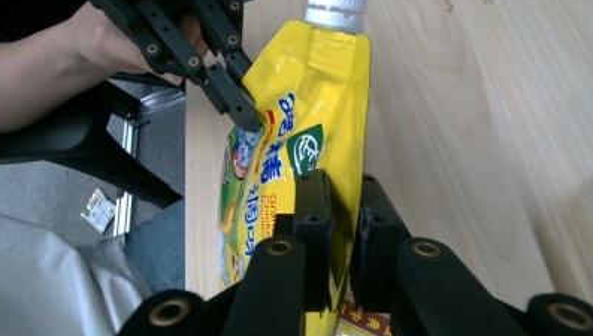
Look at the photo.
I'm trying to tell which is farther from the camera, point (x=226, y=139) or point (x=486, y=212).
point (x=226, y=139)

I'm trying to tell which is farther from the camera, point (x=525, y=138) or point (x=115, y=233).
point (x=115, y=233)

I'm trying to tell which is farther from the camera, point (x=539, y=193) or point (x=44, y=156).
point (x=44, y=156)

